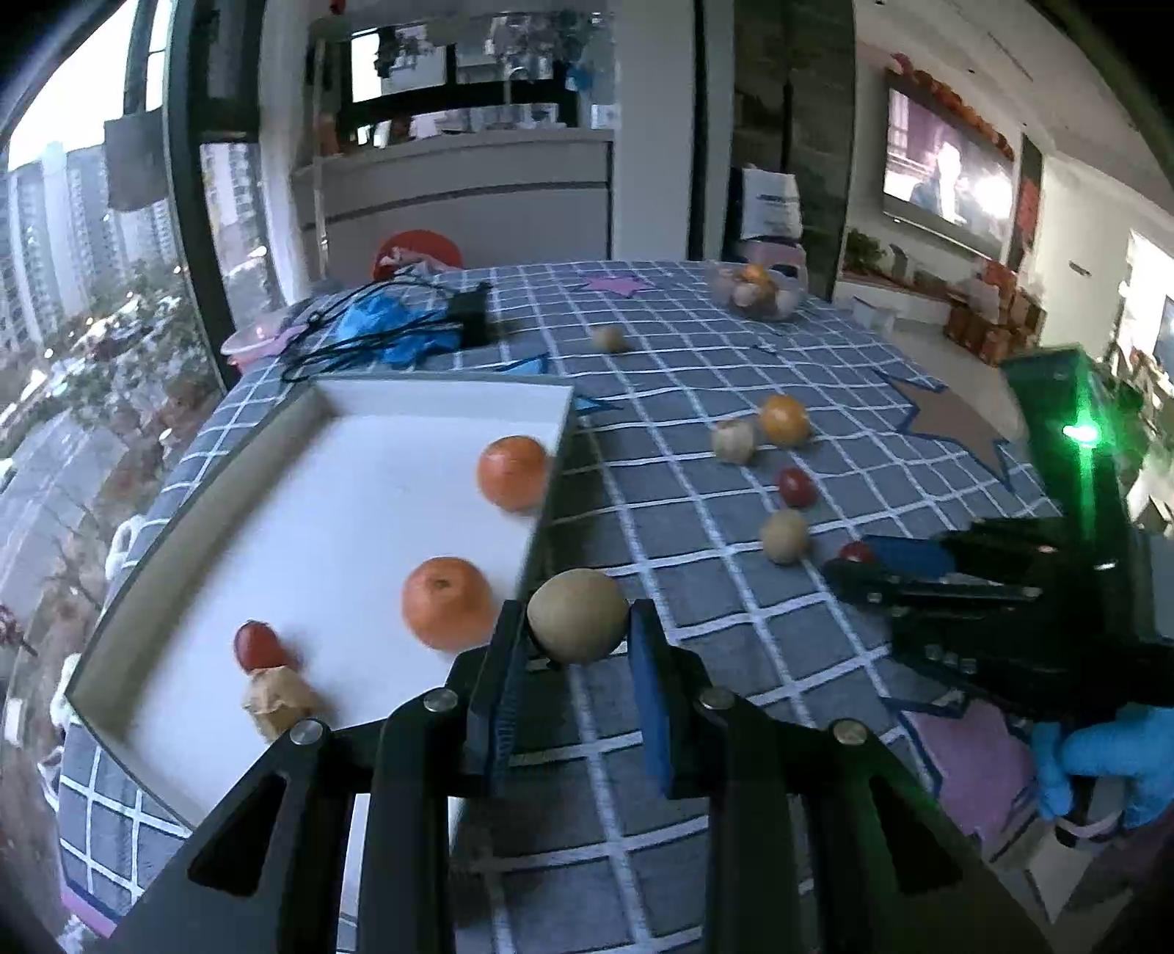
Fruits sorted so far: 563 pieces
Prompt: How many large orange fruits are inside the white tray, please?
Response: Two orange fruits.

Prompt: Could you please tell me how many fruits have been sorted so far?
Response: 563 pieces

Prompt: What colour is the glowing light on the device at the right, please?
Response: The glowing light is green.

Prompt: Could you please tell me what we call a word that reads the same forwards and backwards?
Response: A word that reads the same in both directions is called a palindrome.

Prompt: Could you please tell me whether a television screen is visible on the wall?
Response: Yes, there is a lit screen on the wall at the right.

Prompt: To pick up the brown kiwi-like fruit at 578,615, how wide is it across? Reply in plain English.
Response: The brown kiwi-like fruit at 578,615 is approximately 26 millimeters in width.

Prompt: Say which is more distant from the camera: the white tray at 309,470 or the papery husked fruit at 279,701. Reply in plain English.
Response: For the white tray at 309,470 versus the papery husked fruit at 279,701, the deeper object is the white tray.

